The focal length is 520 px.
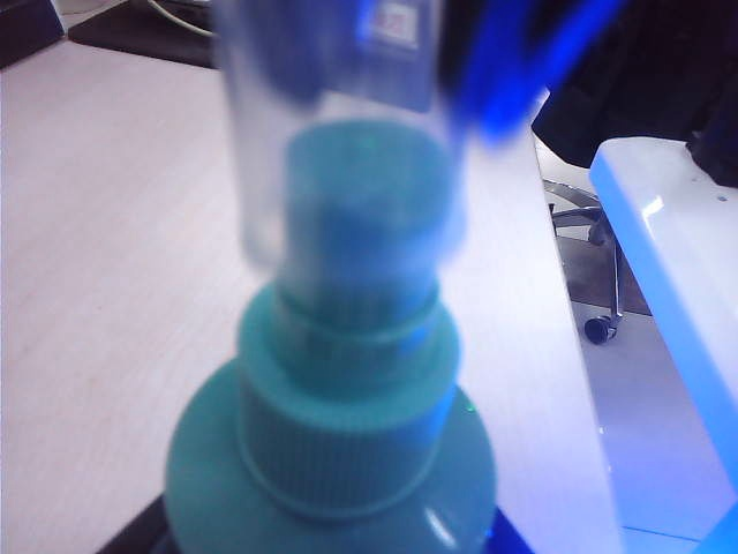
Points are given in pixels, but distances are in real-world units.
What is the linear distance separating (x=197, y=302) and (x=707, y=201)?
0.900ft

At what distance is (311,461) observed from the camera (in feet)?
0.198

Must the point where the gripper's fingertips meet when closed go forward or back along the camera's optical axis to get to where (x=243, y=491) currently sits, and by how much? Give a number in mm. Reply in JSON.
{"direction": "back", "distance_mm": 30}

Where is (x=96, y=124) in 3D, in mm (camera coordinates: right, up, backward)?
(-144, 79, -269)

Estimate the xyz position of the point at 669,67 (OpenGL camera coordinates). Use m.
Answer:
(0.482, 0.350, -0.872)

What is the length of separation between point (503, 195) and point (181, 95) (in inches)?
7.64

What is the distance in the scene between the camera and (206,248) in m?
0.208

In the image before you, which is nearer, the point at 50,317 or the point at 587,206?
the point at 50,317

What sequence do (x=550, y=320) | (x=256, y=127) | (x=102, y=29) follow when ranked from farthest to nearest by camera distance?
(x=102, y=29), (x=256, y=127), (x=550, y=320)

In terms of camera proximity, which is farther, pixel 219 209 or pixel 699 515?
pixel 699 515

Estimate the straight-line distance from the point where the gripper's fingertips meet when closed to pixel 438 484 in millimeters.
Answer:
30

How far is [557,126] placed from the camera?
43.39 inches

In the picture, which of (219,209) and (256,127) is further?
(256,127)

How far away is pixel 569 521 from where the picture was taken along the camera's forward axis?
0.469 ft

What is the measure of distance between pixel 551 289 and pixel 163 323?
0.491 ft

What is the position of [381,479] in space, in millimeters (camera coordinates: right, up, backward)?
(0, -25, -64)

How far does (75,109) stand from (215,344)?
0.614ft

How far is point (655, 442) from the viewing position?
3.112 feet

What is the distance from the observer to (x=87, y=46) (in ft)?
1.117

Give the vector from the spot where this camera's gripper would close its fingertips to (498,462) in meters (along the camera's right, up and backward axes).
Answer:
(0.044, -0.016, -0.058)

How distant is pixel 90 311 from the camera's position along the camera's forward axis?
177mm

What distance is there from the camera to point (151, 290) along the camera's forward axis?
0.616 ft

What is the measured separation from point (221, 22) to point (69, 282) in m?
0.249

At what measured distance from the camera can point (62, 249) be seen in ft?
0.648

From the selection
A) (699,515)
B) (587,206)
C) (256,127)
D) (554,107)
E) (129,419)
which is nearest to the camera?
(129,419)

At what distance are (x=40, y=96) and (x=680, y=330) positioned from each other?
0.338 metres

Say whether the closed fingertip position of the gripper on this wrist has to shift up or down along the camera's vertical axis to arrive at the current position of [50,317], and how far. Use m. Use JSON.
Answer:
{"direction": "up", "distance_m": 0.025}
